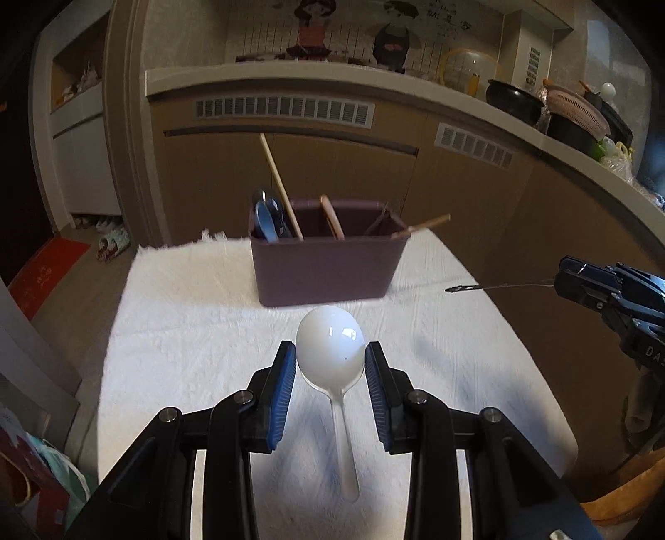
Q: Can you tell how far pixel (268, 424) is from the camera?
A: Looks like 0.069 m.
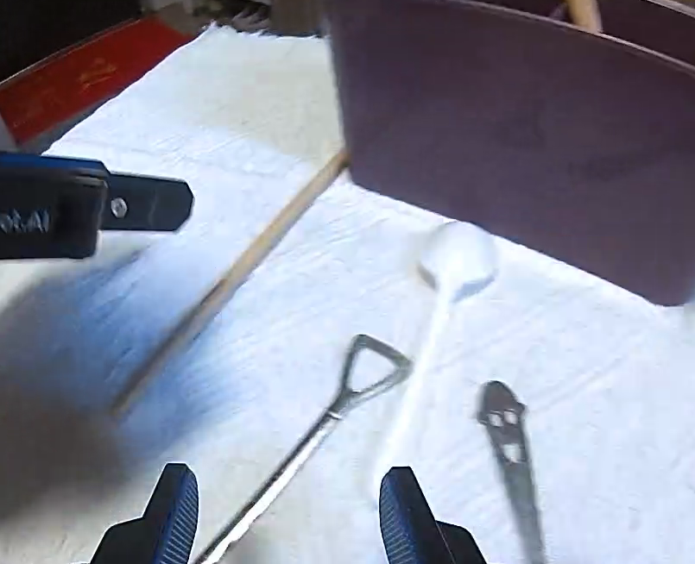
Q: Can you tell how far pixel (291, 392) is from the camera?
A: Looks like 0.188 m.
